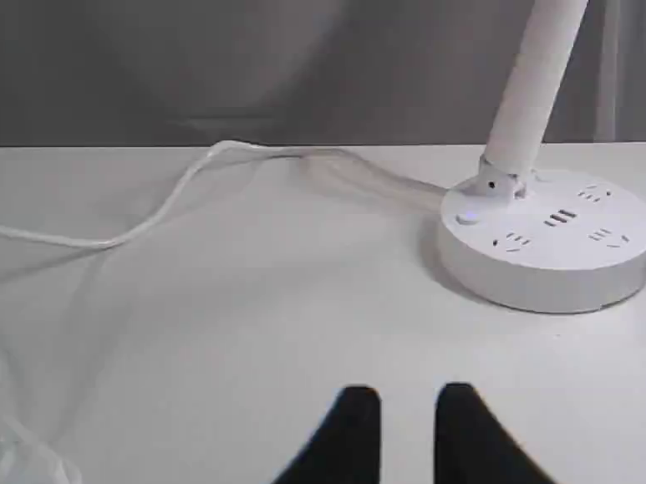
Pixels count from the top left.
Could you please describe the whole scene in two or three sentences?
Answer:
A white device with a round base, several power outlets and a slanted post stands on a plain white surface, with a white cable running from it toward the left. A grey panel rises behind the surface, and a translucent whitish object is partly visible at the lower left. Two dark gripper fingers reach in from the bottom edge.
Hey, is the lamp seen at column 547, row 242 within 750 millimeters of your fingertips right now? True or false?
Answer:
True.
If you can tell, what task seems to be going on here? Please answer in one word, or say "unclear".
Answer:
Unclear
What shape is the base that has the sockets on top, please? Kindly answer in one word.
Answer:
Round
